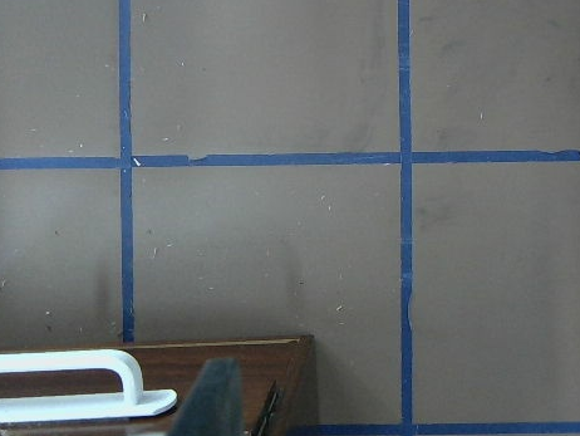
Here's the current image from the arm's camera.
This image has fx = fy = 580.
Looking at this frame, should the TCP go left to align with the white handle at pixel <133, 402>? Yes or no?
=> yes
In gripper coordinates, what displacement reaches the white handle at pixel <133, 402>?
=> left 6.6 inches / down 4.9 inches / forward 8.2 inches
